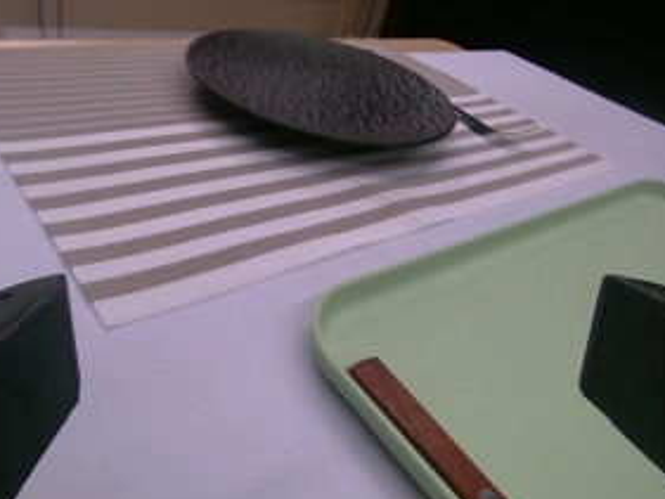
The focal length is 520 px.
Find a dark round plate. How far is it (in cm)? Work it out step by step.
Pixel: (318, 86)
Opposite edges: (188, 51), (452, 123)
Size in pixels = sqrt((452 - 188)^2 + (123 - 51)^2) = 274 px
Real size: about 20.2 cm
Depth = focal length * real size / size in pixels = 520 * 20.2 / 274 = 38.3 cm
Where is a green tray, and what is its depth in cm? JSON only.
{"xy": [472, 318], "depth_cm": 24.2}
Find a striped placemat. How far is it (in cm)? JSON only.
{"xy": [188, 202], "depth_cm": 27.1}
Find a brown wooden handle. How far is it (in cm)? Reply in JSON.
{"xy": [453, 467], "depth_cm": 16.5}
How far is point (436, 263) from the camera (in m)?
0.259
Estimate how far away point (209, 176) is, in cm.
29.5
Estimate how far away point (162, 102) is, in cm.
35.5
